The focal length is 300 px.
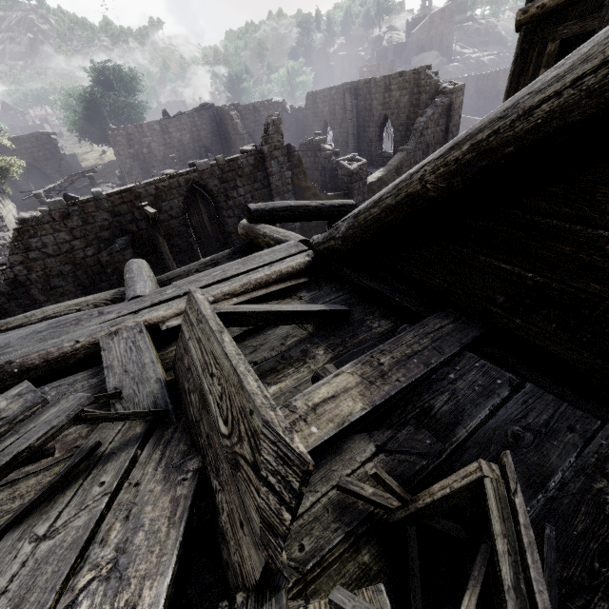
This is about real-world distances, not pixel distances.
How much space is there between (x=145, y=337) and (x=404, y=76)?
94.6 ft

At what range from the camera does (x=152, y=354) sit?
102 inches

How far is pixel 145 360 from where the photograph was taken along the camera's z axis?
256 centimetres

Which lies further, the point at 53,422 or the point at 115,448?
the point at 115,448

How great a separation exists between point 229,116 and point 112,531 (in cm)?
3398

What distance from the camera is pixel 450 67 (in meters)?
75.9

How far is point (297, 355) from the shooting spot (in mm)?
2654

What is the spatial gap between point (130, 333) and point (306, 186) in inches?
647

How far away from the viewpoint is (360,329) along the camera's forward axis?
2836mm

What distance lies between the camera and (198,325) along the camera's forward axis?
2.02m

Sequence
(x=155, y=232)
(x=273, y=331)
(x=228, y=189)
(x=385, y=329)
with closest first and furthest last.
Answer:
(x=385, y=329) < (x=273, y=331) < (x=155, y=232) < (x=228, y=189)

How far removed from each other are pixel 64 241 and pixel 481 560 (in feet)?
51.1

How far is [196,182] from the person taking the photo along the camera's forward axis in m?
14.2

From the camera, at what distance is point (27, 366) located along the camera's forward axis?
104 inches

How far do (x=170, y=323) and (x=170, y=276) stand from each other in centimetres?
289

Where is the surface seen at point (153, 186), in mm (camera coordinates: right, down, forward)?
(-6555, -5149, 13234)

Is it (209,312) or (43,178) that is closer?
(209,312)

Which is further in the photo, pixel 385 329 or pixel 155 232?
pixel 155 232

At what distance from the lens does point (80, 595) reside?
41.1 inches

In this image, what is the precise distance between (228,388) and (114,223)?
47.4ft

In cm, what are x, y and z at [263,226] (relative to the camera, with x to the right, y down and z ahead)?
(-72, -135, 531)

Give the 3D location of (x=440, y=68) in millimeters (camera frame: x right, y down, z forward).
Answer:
(33955, -58975, 76250)

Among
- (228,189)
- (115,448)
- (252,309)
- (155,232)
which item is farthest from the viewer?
(228,189)
